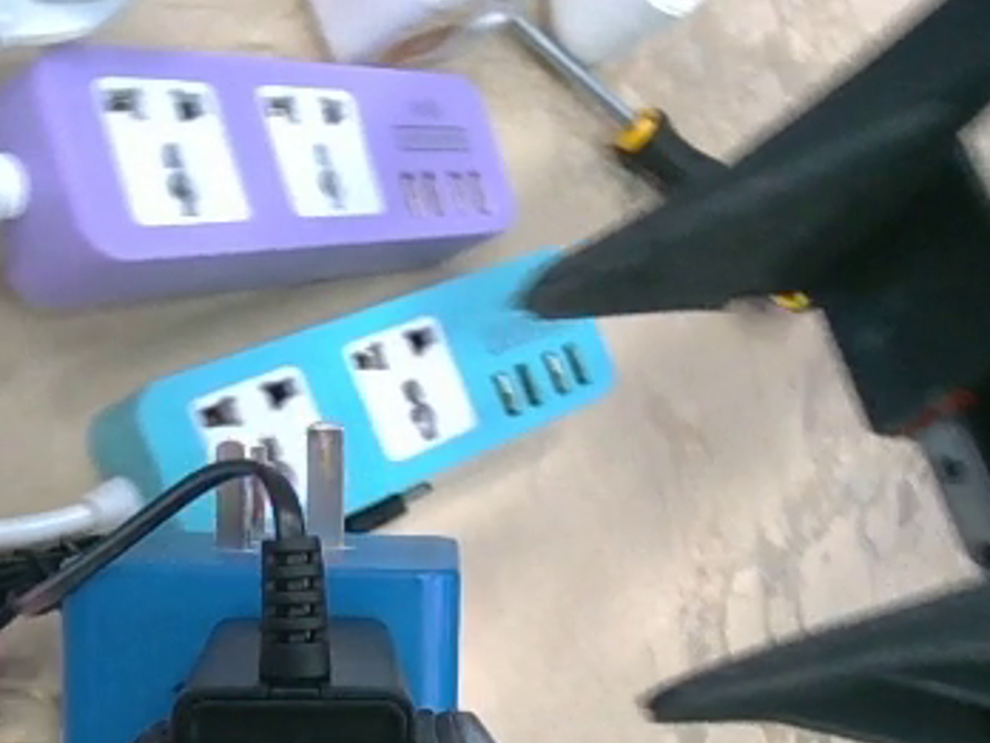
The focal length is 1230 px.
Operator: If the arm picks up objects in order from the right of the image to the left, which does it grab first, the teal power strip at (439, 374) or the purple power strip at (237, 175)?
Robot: the teal power strip
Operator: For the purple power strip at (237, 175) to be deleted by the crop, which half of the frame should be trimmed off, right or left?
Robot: left
